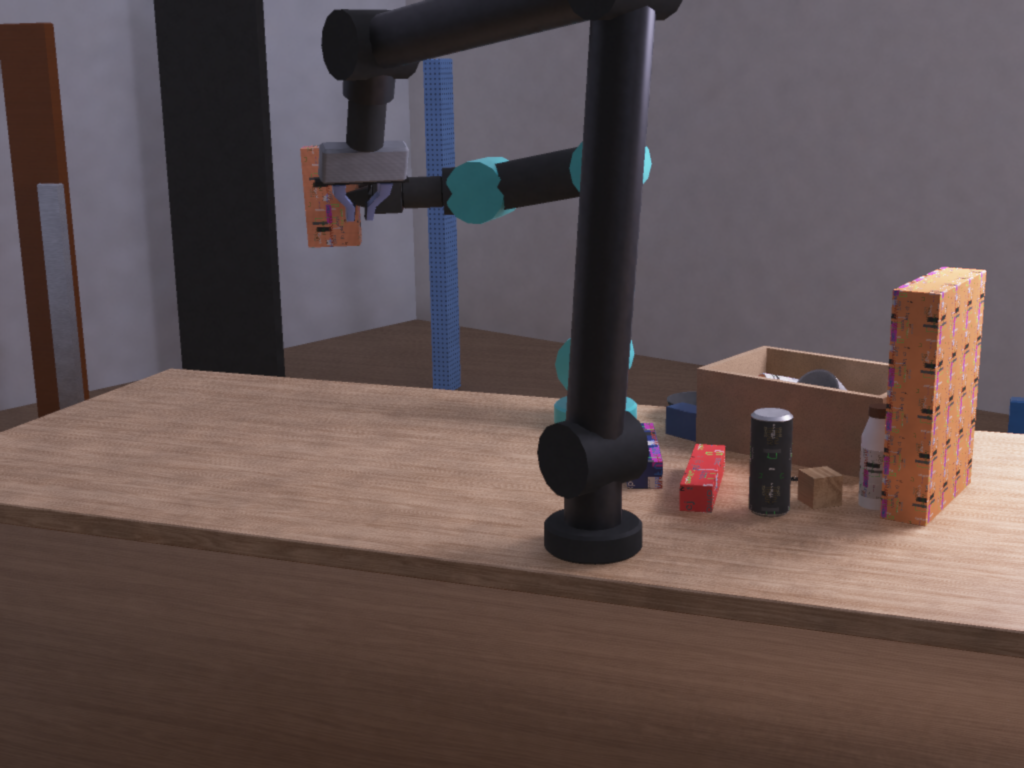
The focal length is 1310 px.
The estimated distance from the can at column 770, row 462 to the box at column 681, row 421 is 1.2 ft.
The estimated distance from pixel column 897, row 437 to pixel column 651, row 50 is 1.9 ft.
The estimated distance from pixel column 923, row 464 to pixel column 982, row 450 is 1.2 ft.
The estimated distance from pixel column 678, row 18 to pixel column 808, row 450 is 11.1 ft.
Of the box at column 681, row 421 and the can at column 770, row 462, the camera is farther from the box.
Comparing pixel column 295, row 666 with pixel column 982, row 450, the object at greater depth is pixel column 295, row 666.
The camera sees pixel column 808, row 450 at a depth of 6.2 ft.
